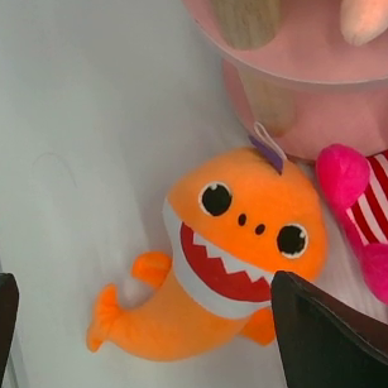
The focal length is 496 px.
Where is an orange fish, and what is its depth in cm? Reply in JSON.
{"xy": [234, 253], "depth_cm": 33.0}
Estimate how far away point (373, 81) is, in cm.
22.1
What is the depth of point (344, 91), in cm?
23.4
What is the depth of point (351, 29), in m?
0.190
